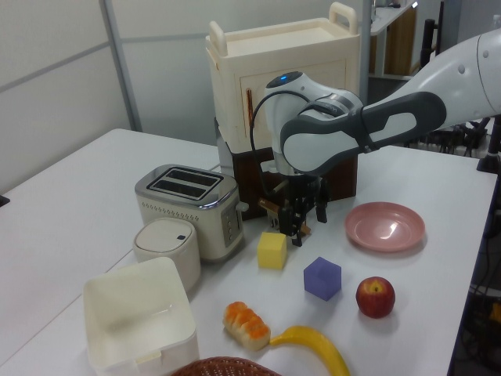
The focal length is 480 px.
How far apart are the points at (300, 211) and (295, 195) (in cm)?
4.3
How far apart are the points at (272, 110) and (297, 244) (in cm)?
29.3
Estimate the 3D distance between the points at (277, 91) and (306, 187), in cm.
20.0
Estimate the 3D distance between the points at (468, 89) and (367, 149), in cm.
15.3
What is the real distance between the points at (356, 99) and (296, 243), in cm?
32.1
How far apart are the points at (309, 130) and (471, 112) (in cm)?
22.2
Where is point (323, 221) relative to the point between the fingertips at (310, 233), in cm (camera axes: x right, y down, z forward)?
3.1, -2.3, 1.9
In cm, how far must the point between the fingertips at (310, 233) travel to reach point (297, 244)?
5.3
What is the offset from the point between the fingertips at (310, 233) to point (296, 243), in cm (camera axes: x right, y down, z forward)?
-3.4, 1.6, -4.4
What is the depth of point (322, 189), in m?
1.00
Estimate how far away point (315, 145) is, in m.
0.72
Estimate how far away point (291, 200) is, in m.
0.93
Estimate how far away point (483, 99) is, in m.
0.61
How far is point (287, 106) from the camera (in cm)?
81.6
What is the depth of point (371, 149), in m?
0.69
